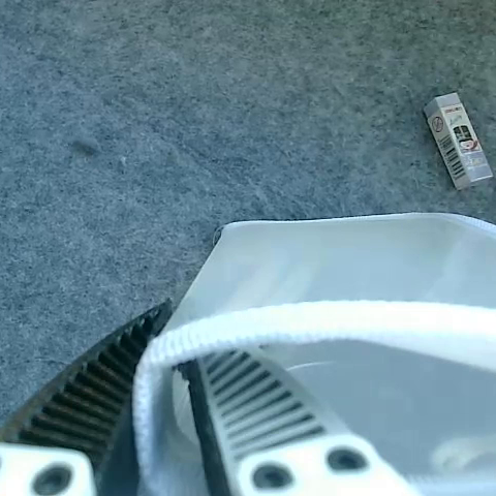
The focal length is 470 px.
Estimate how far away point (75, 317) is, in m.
0.271
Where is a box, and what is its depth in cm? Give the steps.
Position in the image: (457, 142)
Edges: (438, 96), (474, 182)
Span in the image = sqrt((474 - 438)^2 + (182 - 96)^2) = 93 px
True span ≈ 5.8 cm
Distance from the camera = focal length * true span / span in the image = 470 * 5.8 / 93 = 29.3 cm
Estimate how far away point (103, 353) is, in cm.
11.2
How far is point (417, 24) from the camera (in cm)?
32.0
